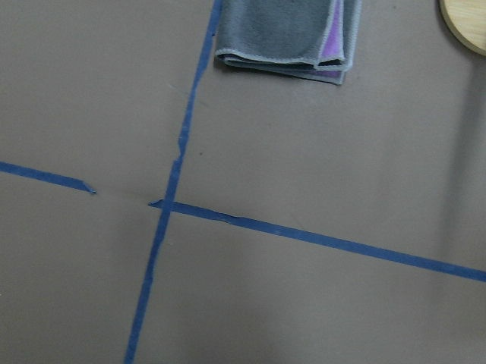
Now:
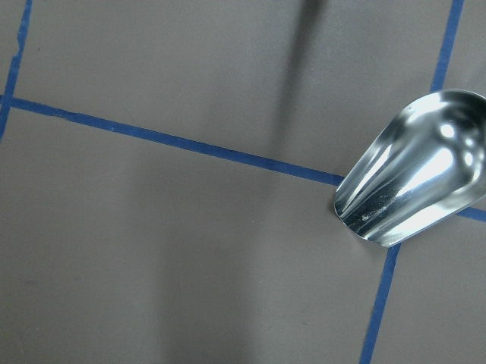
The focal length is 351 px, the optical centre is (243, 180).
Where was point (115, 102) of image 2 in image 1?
[280, 207]
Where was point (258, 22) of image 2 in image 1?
[420, 129]
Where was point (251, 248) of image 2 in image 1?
[422, 351]
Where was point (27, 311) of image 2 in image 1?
out of view
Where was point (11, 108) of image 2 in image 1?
[172, 212]
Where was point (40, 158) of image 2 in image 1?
[203, 262]
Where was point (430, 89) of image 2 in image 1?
out of view
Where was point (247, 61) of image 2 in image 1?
[411, 167]
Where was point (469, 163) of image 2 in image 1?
out of view
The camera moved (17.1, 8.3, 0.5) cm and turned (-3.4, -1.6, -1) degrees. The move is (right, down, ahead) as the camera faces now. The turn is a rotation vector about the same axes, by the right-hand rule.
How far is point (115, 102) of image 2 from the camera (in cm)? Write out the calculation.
Same point in image 1: (280, 207)
Lens distortion: small
With the camera's turn undone = (280, 207) rotated by (3.4, 1.6, 1) degrees = (290, 187)
Parallax in x = 290 - 115 = 175 px
Pixels from centre = 290 - 243 = 47 px
Depth = (focal length * move right - pixels from centre * move ahead) / parallax = (351 * 17.1 - 47 * 0.5) / 175 = (6002.1 - 23.5) / 175 = 5978.6 / 175 = 34.2 cm
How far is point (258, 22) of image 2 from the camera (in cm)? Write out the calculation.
Same point in image 1: (420, 129)
Lens distortion: small
With the camera's turn undone = (420, 129) rotated by (3.4, 1.6, 1) degrees = (435, 110)
Parallax in x = 435 - 258 = 177 px
Pixels from centre = 435 - 243 = 192 px
Depth = (focal length * move right - pixels from centre * move ahead) / parallax = (351 * 17.1 - 192 * 0.5) / 177 = (6002.1 - 96) / 177 = 5906.1 / 177 = 33.4 cm
